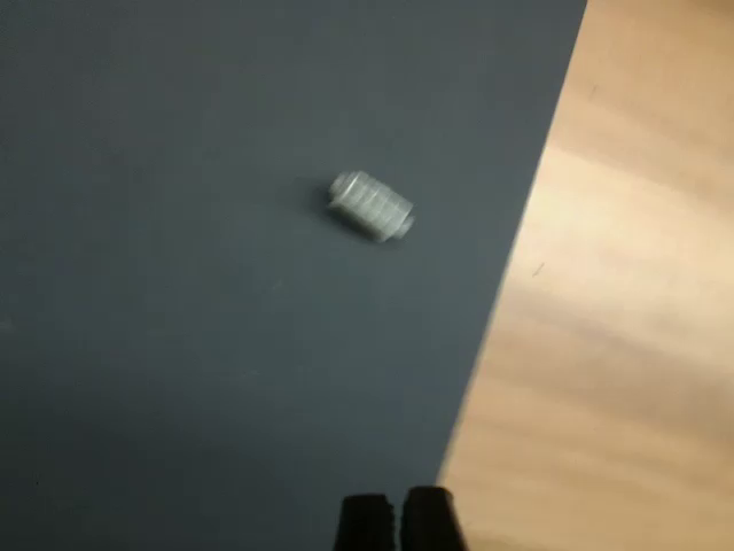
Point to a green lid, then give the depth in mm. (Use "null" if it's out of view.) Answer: null
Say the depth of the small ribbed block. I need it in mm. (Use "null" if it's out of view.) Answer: 242
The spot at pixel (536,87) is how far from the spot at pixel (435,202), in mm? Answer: 62
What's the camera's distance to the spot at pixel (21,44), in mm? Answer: 237
